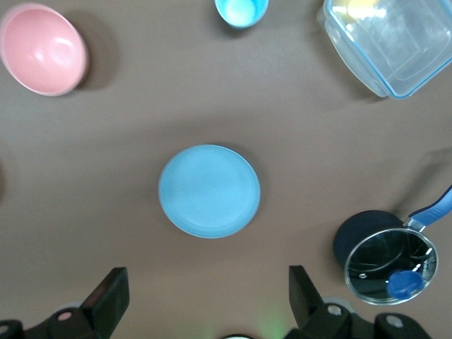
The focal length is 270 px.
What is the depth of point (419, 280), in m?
0.47
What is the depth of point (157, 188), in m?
0.57
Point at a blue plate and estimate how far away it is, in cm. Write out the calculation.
Position in the image: (209, 188)
Edge pixels: (174, 156), (244, 226)
Span in pixels = √((244 - 174)² + (226 - 156)²) = 99 px
True span ≈ 20.3 cm
Depth = focal length · true span / span in pixels = 270 · 20.3 / 99 = 55.4 cm
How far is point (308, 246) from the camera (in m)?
0.60
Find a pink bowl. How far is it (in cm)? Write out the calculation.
Position in the image: (43, 49)
Edge pixels: (14, 76), (69, 22)
Span in pixels = √((69 - 14)² + (76 - 22)²) = 77 px
True span ≈ 13.4 cm
Depth = focal length · true span / span in pixels = 270 · 13.4 / 77 = 47.0 cm
